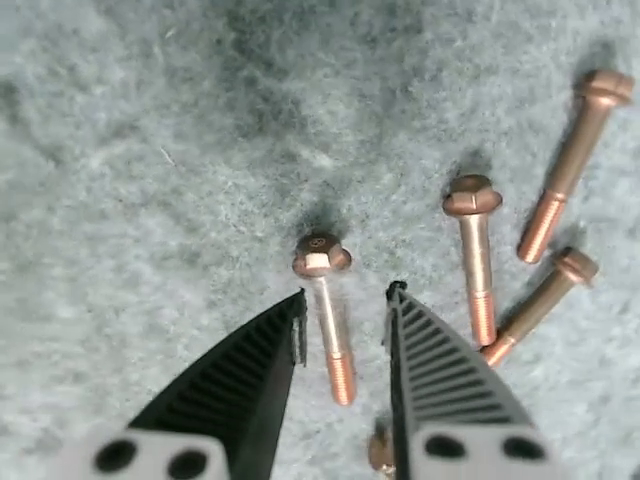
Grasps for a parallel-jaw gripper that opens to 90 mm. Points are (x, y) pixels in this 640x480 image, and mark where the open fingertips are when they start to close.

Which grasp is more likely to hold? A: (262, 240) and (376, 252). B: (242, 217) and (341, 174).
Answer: A

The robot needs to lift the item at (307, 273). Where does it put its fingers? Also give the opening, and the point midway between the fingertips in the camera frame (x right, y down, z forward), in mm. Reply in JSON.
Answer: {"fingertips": [[303, 206], [329, 292]], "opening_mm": 34, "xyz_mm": [-1, 4, 157]}

